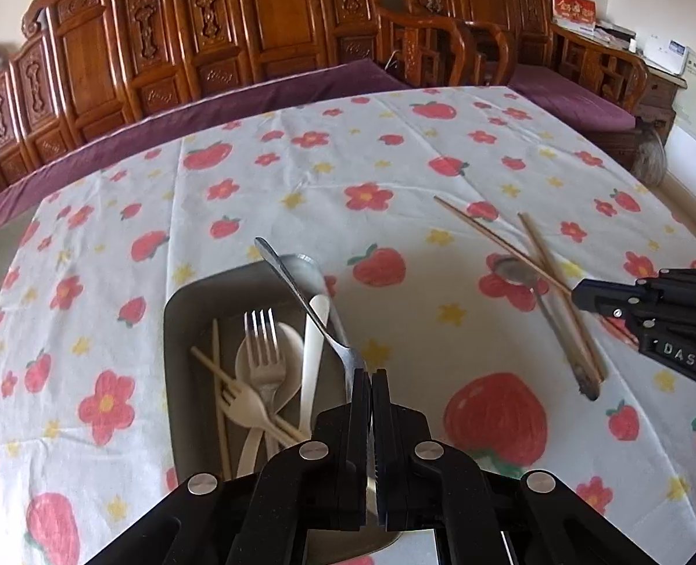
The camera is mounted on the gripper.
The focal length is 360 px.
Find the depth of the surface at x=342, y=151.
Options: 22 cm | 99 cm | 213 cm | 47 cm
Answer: 47 cm
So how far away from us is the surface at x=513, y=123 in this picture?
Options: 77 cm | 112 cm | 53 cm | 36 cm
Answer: 53 cm
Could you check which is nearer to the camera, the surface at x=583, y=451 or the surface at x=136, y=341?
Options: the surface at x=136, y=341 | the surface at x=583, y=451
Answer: the surface at x=583, y=451
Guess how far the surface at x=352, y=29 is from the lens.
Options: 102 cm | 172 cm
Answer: 102 cm
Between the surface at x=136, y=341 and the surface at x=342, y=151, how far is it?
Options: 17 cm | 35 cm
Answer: 35 cm
